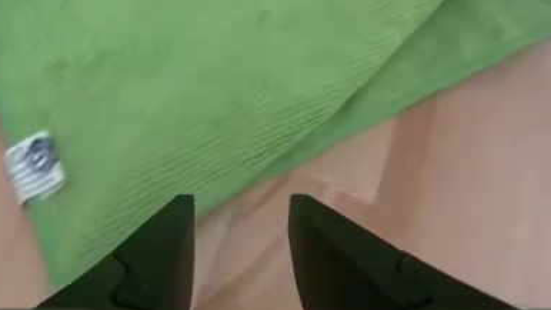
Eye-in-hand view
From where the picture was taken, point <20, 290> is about 135 mm away.
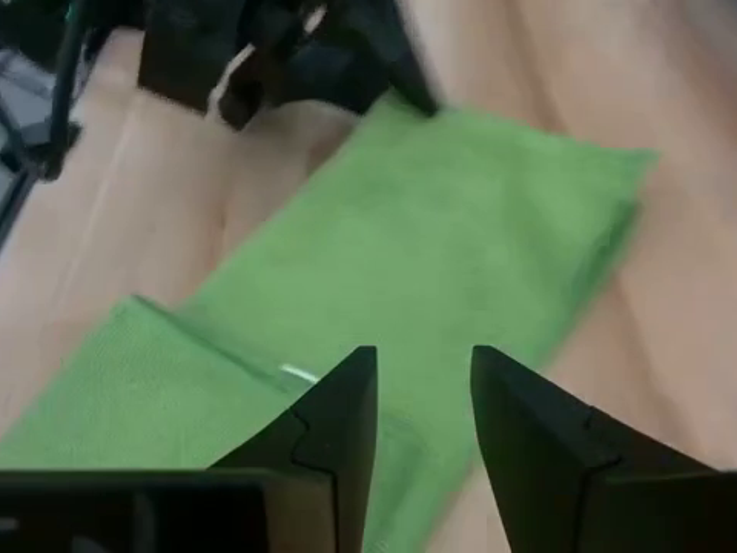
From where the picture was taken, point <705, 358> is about 177 mm away.
